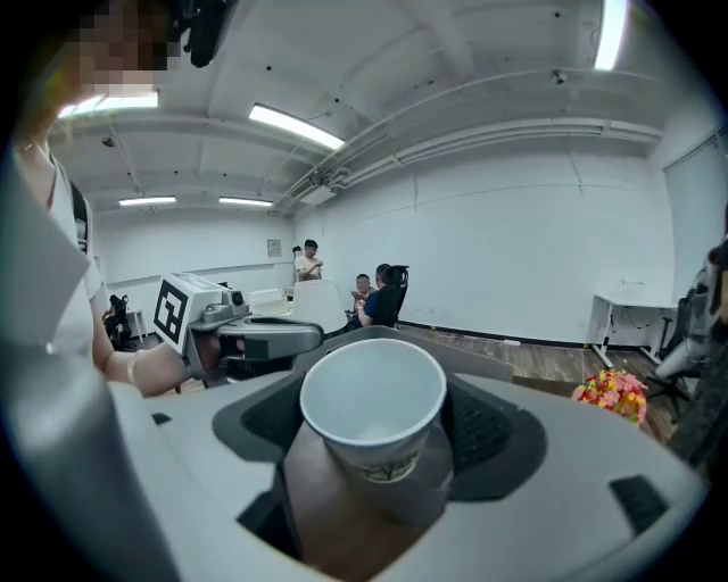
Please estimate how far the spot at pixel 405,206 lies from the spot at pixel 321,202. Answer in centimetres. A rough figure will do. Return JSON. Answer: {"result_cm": 258}
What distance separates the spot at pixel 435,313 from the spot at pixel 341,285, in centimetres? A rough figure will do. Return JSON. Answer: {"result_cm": 226}
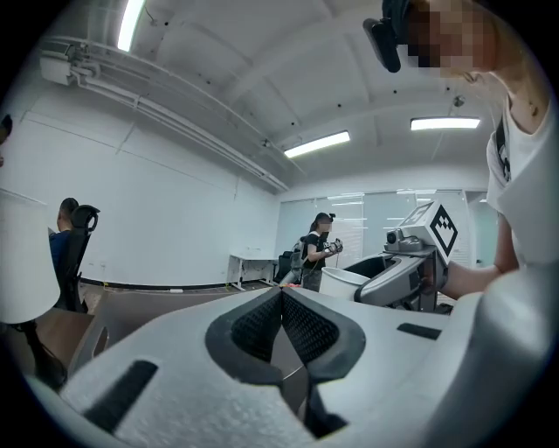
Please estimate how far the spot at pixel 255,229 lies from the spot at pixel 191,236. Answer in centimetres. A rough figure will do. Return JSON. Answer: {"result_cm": 154}
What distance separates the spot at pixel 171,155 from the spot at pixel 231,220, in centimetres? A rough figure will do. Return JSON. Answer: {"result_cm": 180}
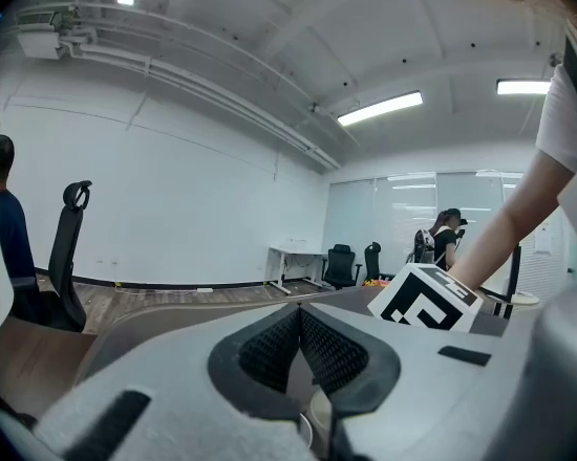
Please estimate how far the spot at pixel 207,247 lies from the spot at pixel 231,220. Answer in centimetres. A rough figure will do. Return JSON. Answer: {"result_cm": 56}
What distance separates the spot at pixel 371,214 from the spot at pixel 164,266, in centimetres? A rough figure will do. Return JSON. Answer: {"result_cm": 346}
